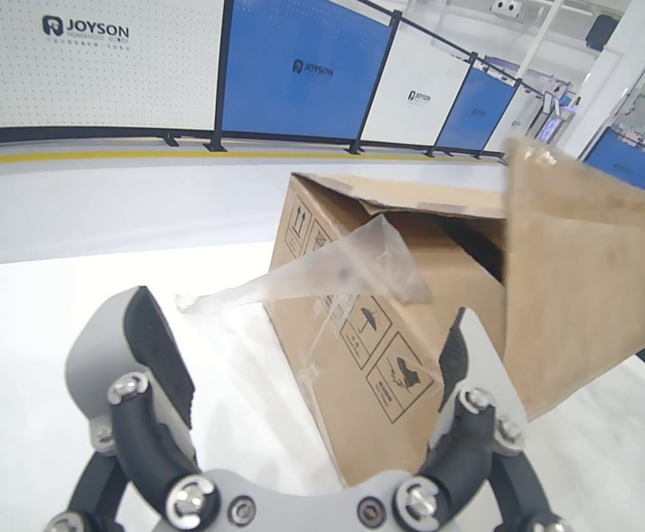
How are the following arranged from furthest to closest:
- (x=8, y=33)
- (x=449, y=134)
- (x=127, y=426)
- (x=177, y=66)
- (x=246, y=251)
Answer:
(x=449, y=134) > (x=177, y=66) > (x=8, y=33) > (x=246, y=251) > (x=127, y=426)

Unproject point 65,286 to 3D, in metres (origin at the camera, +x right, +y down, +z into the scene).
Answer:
(-0.269, 0.020, 0.300)

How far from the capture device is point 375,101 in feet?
9.741

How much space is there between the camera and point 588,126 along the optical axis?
5.224 metres

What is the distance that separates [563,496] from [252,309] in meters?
0.380

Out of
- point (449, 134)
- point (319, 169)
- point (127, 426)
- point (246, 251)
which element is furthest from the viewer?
point (449, 134)

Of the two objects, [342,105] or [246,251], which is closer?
[246,251]

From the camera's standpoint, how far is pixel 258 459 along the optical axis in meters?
0.230

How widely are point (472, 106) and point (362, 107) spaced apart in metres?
1.786

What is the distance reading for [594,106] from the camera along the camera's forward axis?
507.3cm

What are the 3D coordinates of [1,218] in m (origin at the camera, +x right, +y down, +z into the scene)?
(-1.325, -0.205, 1.163)

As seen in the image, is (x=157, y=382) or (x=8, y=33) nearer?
(x=157, y=382)

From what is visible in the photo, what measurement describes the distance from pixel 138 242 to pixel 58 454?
1284mm

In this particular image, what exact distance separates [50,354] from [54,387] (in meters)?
0.034

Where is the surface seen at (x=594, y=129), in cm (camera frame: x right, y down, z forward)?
(443.8, -225.2, 515.6)

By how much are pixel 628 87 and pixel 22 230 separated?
728.7cm

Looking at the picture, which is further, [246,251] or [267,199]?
[267,199]

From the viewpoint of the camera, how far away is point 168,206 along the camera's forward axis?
1.564 metres

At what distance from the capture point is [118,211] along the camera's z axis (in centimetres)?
142.0

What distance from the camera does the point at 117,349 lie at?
78 mm

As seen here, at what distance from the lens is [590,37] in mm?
5061

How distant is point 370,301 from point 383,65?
10.278ft

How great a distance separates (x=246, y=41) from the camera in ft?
6.634
